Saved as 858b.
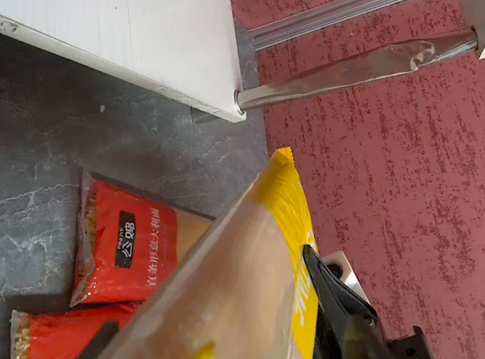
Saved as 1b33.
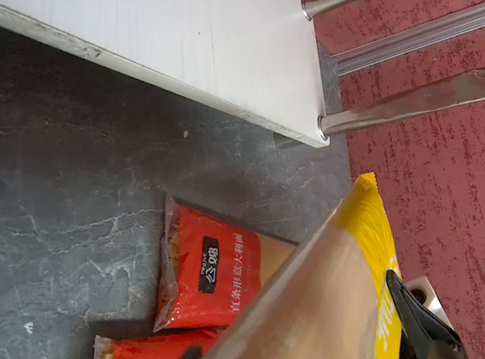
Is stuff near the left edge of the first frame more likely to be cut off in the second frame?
No
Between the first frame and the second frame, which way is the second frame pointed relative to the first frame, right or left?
Left
